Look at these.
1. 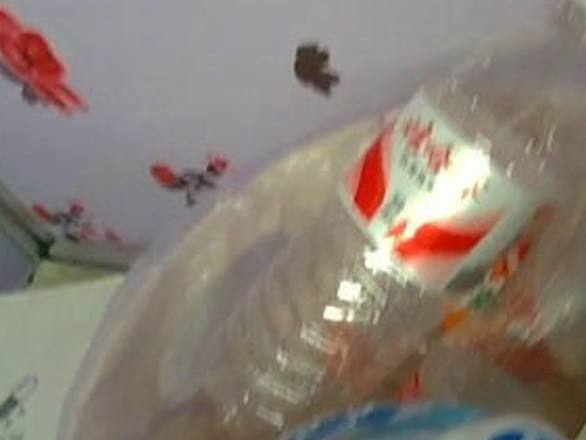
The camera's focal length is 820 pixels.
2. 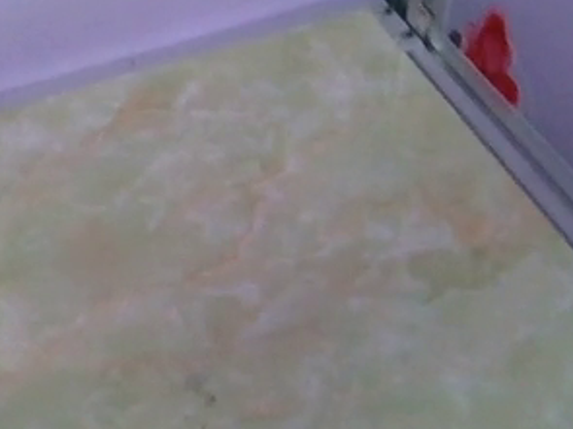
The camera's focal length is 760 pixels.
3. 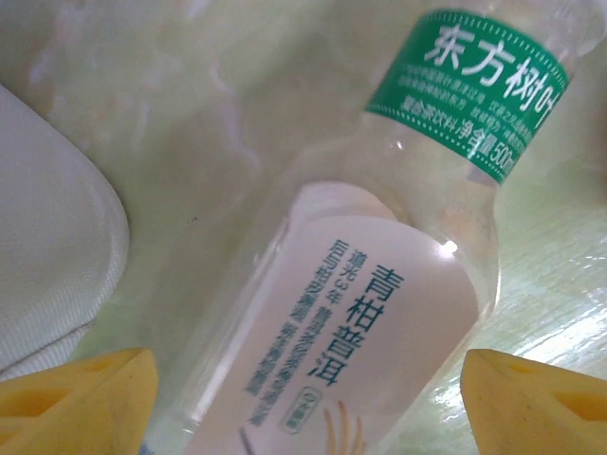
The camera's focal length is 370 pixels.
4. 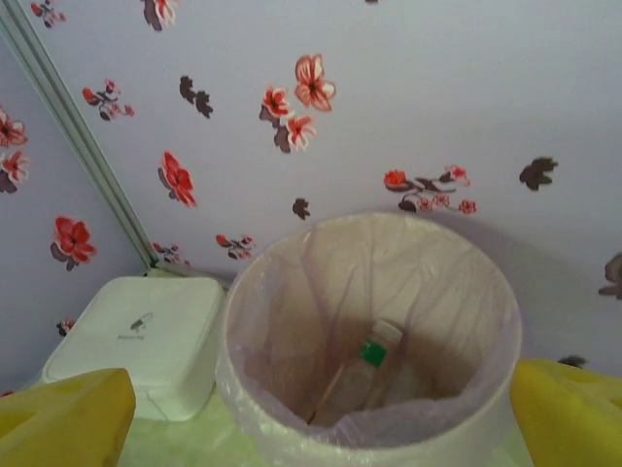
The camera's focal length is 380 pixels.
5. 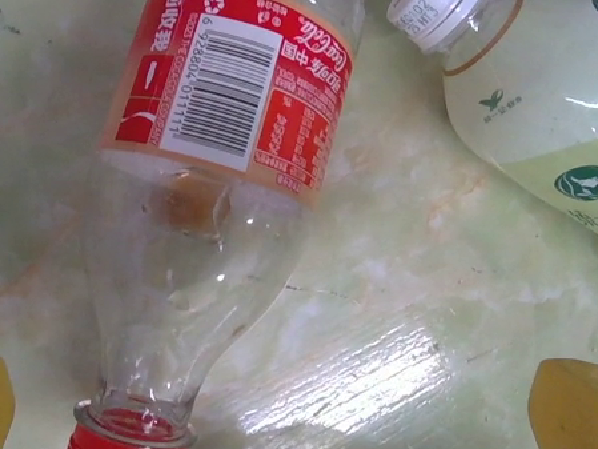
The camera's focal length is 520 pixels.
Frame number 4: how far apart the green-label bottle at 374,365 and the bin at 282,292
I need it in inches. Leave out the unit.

6.6

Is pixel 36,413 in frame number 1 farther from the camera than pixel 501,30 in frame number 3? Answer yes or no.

yes

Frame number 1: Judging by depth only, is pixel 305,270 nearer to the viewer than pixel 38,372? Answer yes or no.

yes

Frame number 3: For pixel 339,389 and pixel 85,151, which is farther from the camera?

pixel 85,151

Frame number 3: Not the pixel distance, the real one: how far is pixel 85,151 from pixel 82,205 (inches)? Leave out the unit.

1.0

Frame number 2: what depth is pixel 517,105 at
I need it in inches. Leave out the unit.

19.8

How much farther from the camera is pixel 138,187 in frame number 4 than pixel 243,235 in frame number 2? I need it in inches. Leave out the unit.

16.0

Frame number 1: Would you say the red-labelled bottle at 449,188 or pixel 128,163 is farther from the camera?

pixel 128,163

